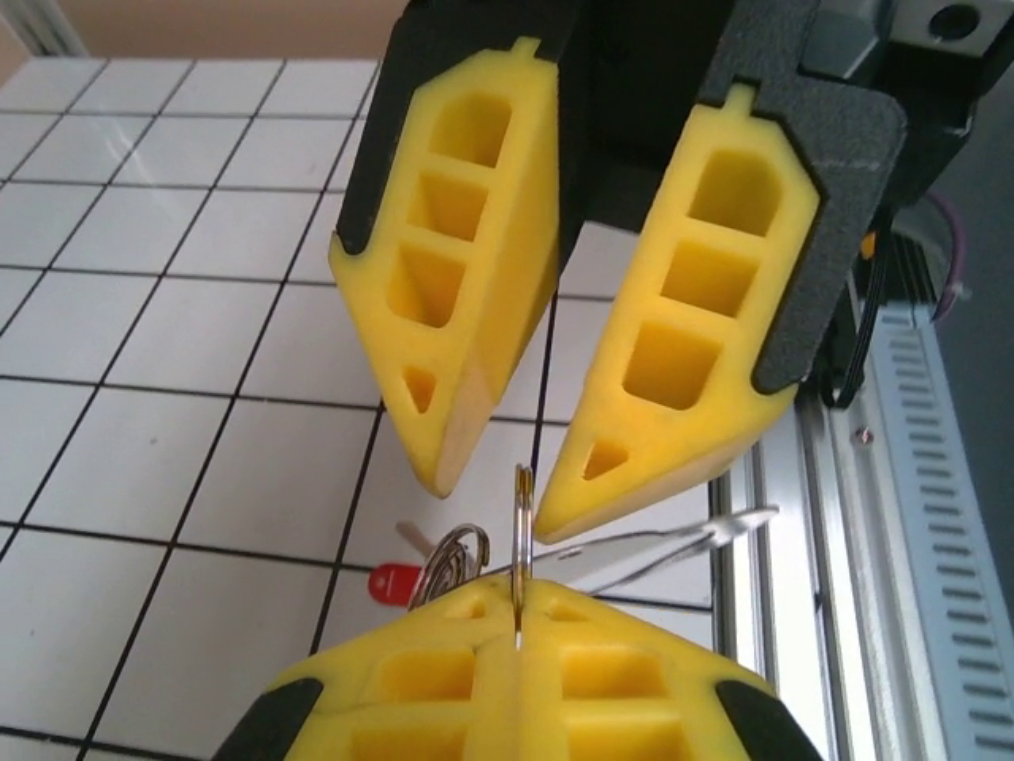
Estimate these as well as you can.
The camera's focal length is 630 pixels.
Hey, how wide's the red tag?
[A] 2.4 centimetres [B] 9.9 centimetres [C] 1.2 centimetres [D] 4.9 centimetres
[A] 2.4 centimetres
